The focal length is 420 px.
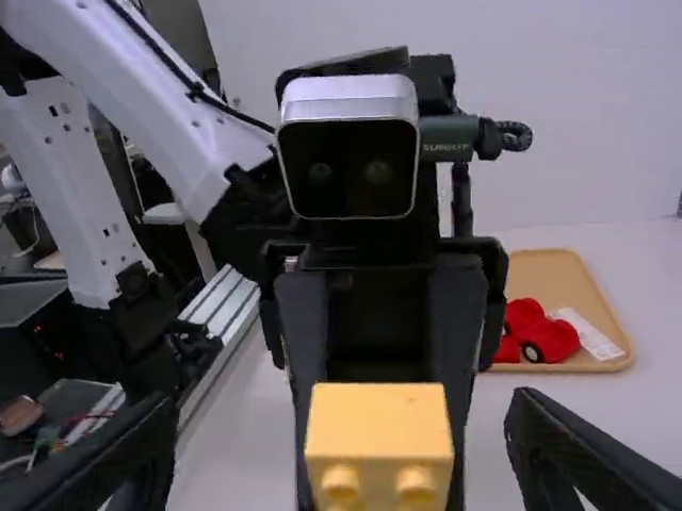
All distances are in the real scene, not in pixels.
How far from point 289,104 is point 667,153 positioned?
0.79 meters

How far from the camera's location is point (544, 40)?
2.081ft

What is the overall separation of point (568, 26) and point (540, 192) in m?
0.26

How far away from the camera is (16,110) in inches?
11.74

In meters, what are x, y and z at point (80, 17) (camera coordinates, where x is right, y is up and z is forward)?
(-0.153, 0.142, 0.242)

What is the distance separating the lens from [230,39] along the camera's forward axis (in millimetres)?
729

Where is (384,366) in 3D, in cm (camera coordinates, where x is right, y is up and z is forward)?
(1.7, -4.3, 16.8)

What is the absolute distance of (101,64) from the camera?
0.25 meters

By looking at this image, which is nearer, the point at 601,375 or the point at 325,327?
the point at 325,327

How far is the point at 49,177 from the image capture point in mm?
326

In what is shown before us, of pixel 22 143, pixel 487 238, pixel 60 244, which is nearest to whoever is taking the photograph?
pixel 487 238

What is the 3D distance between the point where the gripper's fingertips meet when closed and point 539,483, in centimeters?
4.1

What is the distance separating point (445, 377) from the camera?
12.2 centimetres

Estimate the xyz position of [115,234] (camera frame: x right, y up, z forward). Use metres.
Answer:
(-0.205, 0.023, 0.376)

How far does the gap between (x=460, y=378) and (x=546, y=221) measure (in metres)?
0.75

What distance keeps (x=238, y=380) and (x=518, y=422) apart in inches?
20.06

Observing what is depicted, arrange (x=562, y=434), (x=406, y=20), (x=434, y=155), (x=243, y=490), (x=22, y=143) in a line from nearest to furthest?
(x=562, y=434)
(x=434, y=155)
(x=22, y=143)
(x=243, y=490)
(x=406, y=20)

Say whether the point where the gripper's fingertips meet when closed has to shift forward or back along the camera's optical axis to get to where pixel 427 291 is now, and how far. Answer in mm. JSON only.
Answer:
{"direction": "forward", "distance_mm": 55}

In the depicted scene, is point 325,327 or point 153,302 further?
point 153,302

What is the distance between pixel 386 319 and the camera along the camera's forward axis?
0.533 feet

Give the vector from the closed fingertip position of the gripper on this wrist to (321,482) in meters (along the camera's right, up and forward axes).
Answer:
(-0.005, -0.012, -0.007)

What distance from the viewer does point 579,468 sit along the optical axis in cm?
6.7

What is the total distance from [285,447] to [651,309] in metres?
0.49

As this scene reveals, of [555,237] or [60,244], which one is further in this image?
[555,237]

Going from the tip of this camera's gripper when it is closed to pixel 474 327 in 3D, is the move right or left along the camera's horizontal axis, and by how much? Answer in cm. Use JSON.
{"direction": "right", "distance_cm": 4.1}

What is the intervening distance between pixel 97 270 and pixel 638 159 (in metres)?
0.80

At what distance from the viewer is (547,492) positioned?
80 mm
